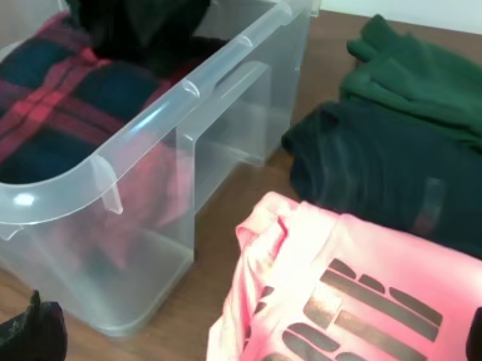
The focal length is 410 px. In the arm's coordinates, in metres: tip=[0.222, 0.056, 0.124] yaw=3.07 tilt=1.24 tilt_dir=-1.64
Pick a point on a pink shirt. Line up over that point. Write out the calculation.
Pink shirt: at (372, 317)
Going straight down, the gripper lands: below the image
Offset right in the image ≈ 0.052 m
Offset up in the image ≈ 0.061 m
Image right, in the arm's axes = (cos(yaw), sin(yaw)) = (cos(3.07), sin(3.07)) = (-0.997, 0.072)
Image up, in the arm's axes = (-sin(yaw), cos(yaw)) = (-0.072, -0.997)
Move = offset right * image right + offset up * image up = 0.052 * (-0.997, 0.072) + 0.061 * (-0.072, -0.997) = (-0.056, -0.057) m
Target = tip + move = (0.222, 0.056) + (-0.056, -0.057) = (0.166, -0.001) m
Distance to move = sqrt((-0.056)^2 + (-0.057)^2) = 0.080 m
Lined up already (within 0.02 m)? 0.080 >= 0.02, so no
